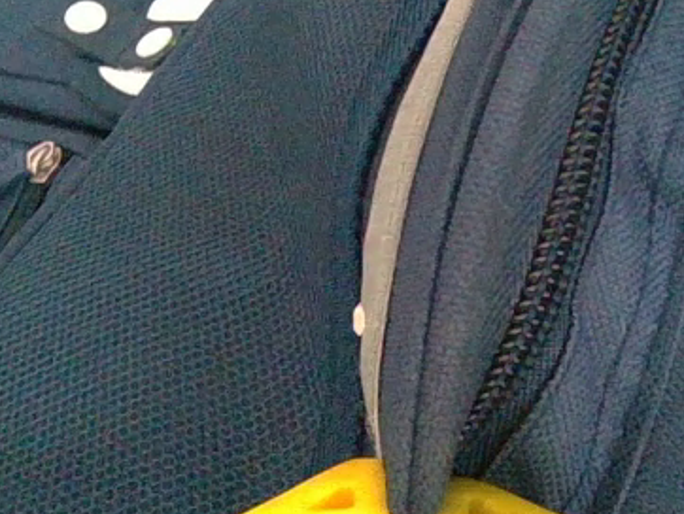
Check: the point at 613,405 nearer than 21 centimetres to camera?
Yep

What is the direct line distance between the point at 91,431 and the point at 613,405? Round it. Say it as you would aloud.
Eight centimetres

How far off is the point at 123,513 from whoever took this picture? Round it. Say it as you would aloud.
Twelve centimetres

Of the point at 624,480 and the point at 91,431, which one is farther from the camera?
The point at 91,431

Identify the one closer to the camera: the point at 656,462 or the point at 33,484.
The point at 656,462

